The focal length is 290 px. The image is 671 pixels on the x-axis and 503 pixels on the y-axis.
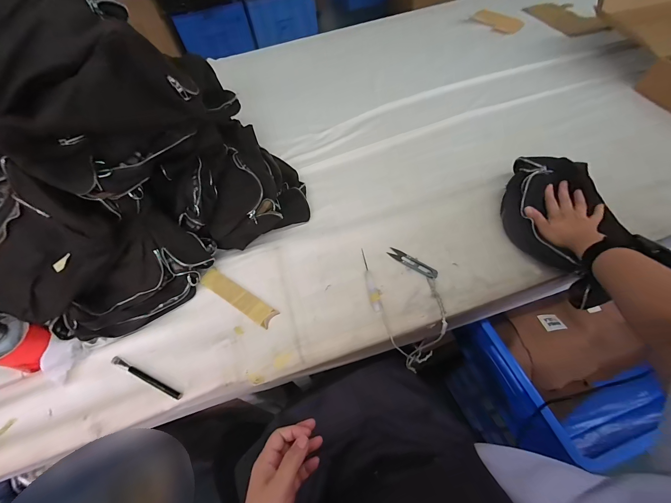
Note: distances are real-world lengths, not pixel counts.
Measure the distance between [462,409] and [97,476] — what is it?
4.520 feet

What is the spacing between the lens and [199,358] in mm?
470

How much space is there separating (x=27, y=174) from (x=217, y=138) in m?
0.30

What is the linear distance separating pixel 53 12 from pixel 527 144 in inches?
53.17

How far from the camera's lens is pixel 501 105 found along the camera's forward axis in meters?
1.17

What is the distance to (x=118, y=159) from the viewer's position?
1.480ft

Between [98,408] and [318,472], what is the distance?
14.66 inches

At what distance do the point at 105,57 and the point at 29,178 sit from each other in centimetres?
20.3

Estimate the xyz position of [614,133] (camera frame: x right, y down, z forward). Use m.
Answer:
(0.863, -0.366, 0.889)

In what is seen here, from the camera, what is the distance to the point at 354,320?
500 millimetres

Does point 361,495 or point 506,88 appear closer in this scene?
point 361,495

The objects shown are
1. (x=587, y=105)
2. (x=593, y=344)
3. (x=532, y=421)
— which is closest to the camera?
(x=532, y=421)

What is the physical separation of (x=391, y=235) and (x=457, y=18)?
4.470 feet

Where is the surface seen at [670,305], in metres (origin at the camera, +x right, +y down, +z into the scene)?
(0.406, 0.066, 0.349)

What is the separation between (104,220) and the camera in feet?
1.58

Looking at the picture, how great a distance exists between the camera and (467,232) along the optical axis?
59.8 cm

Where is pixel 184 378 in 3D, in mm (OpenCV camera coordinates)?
(-242, 203, 460)

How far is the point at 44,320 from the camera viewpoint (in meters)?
0.50

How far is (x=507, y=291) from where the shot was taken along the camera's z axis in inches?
20.06

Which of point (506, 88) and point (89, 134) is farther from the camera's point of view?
point (506, 88)

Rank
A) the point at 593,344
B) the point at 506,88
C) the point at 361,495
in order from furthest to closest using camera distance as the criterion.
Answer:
1. the point at 506,88
2. the point at 593,344
3. the point at 361,495

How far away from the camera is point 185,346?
0.48 m

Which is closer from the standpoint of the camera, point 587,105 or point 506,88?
point 587,105
